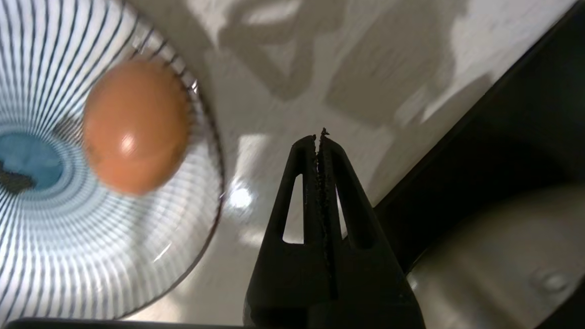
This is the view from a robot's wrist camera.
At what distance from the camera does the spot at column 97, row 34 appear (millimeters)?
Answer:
137
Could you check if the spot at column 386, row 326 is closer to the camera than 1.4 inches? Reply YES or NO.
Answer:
NO.
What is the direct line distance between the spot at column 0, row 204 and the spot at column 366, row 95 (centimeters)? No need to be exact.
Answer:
20
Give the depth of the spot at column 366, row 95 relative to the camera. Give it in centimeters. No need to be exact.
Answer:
19
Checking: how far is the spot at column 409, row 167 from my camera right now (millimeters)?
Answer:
213
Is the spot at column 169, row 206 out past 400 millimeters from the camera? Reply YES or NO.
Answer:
NO.
